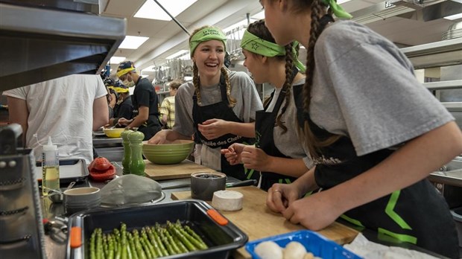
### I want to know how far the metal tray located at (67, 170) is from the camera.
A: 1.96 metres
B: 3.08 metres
A

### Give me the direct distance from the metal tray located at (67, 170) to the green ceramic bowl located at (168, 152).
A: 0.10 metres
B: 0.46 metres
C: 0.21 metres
B

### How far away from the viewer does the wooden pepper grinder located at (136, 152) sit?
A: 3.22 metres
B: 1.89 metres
B

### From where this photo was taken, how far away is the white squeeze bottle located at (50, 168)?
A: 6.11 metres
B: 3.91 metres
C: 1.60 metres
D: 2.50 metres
C

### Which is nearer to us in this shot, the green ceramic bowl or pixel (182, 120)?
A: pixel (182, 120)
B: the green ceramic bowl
B

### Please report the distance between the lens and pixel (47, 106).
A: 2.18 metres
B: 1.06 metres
A

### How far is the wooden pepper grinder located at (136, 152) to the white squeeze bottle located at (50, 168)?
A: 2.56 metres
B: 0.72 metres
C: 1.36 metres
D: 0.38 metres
D

